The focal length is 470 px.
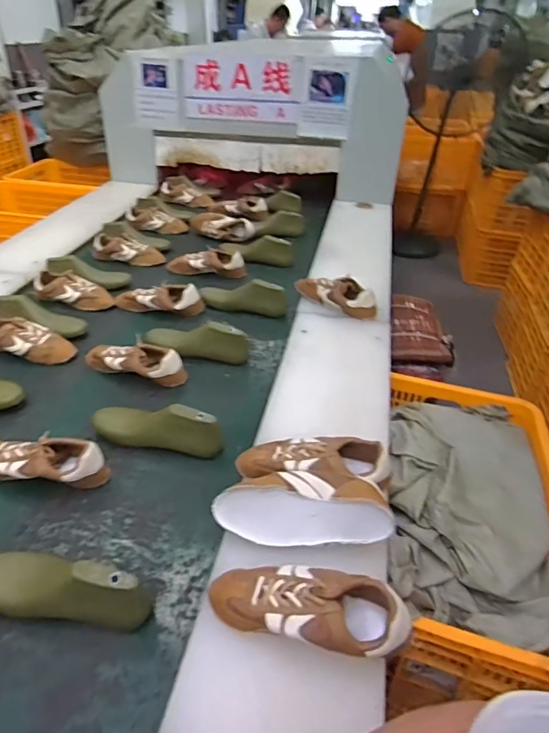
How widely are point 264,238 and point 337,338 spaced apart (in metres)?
0.549

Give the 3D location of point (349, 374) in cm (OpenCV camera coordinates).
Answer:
(16.5, 1.0, 107.0)

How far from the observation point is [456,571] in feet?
2.820

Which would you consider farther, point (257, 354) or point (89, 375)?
point (257, 354)

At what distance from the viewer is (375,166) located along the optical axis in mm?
1856

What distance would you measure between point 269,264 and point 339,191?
26.99 inches

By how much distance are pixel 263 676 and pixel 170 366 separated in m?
0.619

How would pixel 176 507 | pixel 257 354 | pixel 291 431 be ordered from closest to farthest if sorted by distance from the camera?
pixel 176 507, pixel 291 431, pixel 257 354

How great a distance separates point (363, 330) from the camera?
119.0 cm

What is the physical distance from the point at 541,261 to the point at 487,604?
6.119 feet

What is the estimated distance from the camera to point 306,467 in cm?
78.1

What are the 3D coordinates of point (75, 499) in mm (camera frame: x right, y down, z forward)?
(-351, 227, 842)

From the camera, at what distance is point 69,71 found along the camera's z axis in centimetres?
204.5

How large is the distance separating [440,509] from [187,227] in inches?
53.30

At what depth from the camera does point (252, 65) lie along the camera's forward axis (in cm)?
173.4

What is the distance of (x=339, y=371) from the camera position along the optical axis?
1.076 m

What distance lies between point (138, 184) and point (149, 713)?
6.389 feet

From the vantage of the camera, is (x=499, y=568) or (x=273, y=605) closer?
(x=273, y=605)

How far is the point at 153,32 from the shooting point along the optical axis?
2.299 m

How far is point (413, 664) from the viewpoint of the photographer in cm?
88.6

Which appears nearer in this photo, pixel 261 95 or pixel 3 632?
pixel 3 632

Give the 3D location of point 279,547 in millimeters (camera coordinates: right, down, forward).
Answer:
(5, 259, 727)

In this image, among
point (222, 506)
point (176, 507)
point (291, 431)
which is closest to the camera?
point (222, 506)
